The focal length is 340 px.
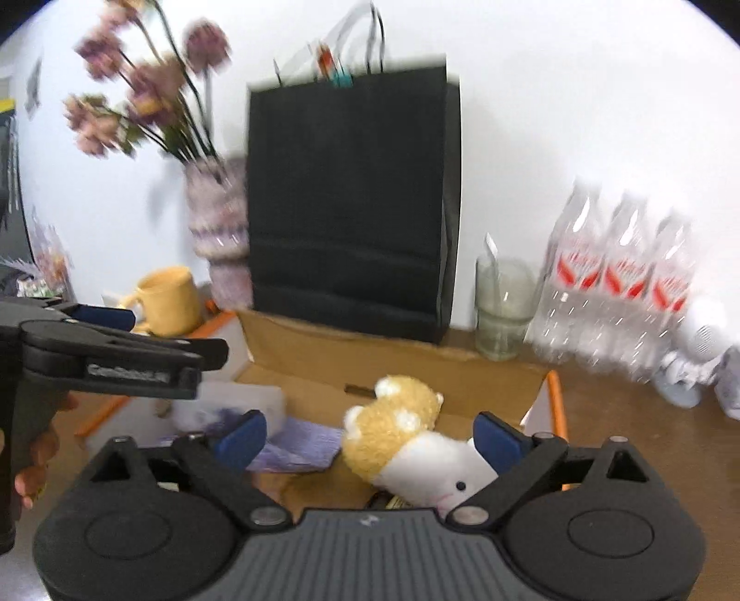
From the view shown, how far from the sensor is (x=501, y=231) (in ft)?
1.331

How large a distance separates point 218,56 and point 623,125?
0.479 metres

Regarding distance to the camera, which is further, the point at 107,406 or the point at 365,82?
the point at 365,82

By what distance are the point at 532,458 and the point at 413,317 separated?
1.005 feet

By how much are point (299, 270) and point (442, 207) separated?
197 mm

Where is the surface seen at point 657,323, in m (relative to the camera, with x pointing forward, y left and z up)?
(0.311, -0.351, 0.011)

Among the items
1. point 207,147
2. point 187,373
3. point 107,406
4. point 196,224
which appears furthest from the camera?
point 196,224

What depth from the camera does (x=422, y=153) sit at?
0.953 feet

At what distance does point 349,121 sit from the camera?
0.310 m

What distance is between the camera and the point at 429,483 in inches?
8.15

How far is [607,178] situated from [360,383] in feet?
1.245

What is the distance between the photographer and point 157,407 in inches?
10.67

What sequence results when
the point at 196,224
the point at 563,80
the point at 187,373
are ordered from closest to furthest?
1. the point at 187,373
2. the point at 563,80
3. the point at 196,224

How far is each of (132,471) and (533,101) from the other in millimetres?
462

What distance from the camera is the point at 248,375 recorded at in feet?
1.248

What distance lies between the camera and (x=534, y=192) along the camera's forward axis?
0.362 meters

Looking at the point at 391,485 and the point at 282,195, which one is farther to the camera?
the point at 282,195

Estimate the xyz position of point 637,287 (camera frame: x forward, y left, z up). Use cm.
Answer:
(30.3, -30.4, 5.1)

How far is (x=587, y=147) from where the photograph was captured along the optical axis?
0.994 ft

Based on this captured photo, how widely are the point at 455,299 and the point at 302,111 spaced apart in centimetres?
31.6

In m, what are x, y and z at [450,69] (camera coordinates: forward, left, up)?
(0.324, -0.098, 0.326)

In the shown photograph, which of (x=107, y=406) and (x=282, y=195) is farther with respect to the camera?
(x=282, y=195)

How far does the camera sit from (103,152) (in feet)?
1.082
